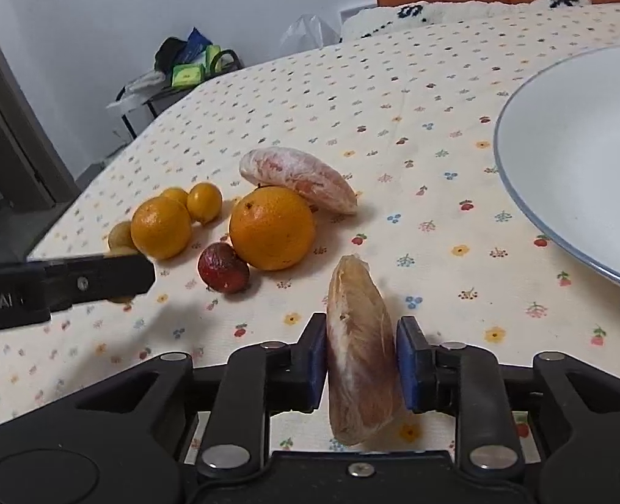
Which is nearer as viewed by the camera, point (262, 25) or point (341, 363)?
point (341, 363)

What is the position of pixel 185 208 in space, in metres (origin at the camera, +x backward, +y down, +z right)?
(-0.274, -0.026, -0.077)

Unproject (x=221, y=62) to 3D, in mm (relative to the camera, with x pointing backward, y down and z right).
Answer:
(-1800, -796, -392)

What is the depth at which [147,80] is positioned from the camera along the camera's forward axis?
6.189 feet

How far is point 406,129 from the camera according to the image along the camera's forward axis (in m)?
0.290

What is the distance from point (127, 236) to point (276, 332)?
14.1 centimetres

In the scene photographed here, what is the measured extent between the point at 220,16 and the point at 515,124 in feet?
6.241

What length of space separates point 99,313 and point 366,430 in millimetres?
210

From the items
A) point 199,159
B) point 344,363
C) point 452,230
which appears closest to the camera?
point 344,363

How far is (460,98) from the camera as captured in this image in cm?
30.0

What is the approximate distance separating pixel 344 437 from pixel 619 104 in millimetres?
225

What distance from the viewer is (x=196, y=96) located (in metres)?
0.546

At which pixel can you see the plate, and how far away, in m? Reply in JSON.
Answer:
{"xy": [611, 131], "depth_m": 0.198}

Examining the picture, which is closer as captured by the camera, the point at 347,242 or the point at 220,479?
the point at 220,479

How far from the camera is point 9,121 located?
2.331m

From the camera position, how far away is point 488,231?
0.198m

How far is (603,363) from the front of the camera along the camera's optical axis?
0.425 ft

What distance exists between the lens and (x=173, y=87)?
1823 millimetres
